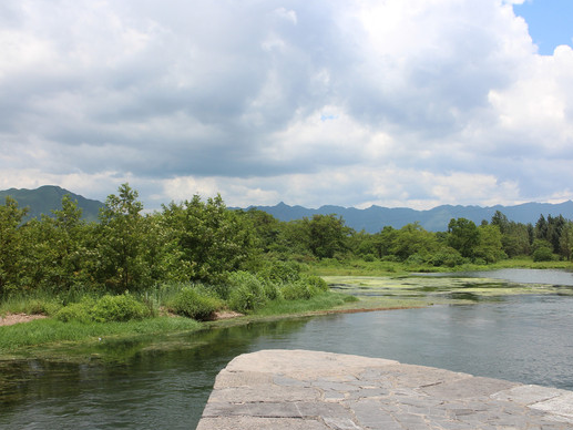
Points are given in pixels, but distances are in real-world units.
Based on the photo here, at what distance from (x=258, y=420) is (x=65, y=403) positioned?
4454mm

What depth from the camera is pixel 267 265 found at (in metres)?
29.7

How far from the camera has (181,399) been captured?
875 centimetres

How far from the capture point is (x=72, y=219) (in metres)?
21.3

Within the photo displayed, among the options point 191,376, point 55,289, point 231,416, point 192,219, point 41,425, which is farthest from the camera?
point 192,219

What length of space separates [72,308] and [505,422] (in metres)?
14.6

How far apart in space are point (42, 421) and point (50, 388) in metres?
2.24

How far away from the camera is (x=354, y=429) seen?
5552 millimetres

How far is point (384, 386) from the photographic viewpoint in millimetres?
7495

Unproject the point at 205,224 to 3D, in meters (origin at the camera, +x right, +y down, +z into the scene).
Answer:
(-4.19, 0.50, 25.13)

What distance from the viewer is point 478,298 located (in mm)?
31823

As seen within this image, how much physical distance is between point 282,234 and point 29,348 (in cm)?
6455

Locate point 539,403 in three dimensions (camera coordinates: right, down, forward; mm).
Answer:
(3299, 2486, 6655)

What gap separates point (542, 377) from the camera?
11.4 metres

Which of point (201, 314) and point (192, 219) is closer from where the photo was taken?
point (201, 314)

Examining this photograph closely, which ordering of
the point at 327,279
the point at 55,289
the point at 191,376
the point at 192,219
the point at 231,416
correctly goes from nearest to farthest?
the point at 231,416
the point at 191,376
the point at 55,289
the point at 192,219
the point at 327,279

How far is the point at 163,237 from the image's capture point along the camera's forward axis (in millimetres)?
21426

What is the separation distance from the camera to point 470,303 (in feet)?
95.2

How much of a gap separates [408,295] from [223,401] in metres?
28.9

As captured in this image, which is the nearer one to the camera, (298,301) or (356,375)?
(356,375)

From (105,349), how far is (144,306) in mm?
4411

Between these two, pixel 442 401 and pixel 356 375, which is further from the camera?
pixel 356 375

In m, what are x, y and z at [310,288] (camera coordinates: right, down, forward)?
(1.36, 4.25, 28.32)
